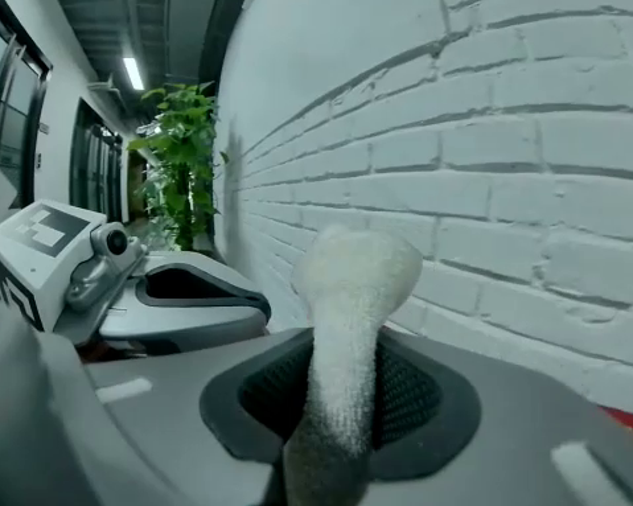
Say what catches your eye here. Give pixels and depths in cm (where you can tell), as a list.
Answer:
- brick wall (562, 138)
- white cloth (350, 295): 9.3 cm

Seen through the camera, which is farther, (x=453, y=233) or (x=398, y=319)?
(x=398, y=319)

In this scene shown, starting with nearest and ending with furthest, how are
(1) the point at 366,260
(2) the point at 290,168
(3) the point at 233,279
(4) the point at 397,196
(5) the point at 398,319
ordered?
1. (1) the point at 366,260
2. (3) the point at 233,279
3. (4) the point at 397,196
4. (5) the point at 398,319
5. (2) the point at 290,168

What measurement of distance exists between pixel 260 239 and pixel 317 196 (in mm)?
493

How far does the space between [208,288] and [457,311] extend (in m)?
0.28

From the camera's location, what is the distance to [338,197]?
39.1cm

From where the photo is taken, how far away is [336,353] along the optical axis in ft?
0.27

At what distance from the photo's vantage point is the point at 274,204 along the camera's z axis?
69.4 centimetres

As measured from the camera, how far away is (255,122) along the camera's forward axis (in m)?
0.79

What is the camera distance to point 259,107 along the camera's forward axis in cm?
73.5

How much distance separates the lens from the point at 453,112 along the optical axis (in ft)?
0.57

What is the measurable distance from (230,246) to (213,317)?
163.0cm

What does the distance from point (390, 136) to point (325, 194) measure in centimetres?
19.7

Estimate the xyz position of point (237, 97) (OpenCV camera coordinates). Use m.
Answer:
(-0.595, -1.064, 1.138)

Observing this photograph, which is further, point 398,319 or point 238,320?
point 398,319

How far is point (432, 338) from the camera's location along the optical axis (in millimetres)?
258

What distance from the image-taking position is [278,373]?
7.3cm

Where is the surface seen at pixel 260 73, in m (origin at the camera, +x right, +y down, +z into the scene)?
(-0.289, -0.815, 0.714)
